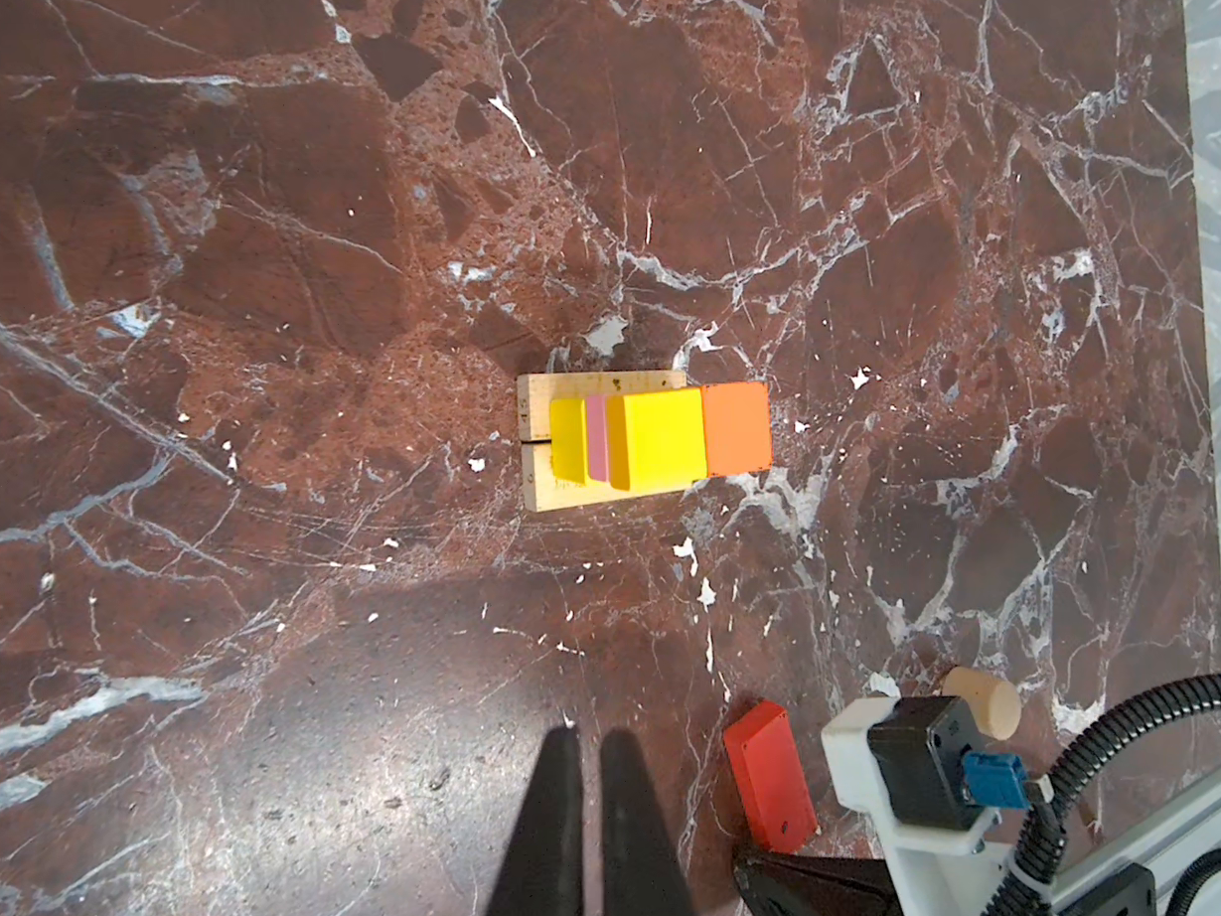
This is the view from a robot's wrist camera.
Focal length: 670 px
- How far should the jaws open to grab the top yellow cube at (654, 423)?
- Somewhere near 1.3 in.
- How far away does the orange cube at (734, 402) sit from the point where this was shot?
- Around 9.3 in.
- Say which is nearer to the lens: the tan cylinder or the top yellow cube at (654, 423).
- The top yellow cube is the nearer one.
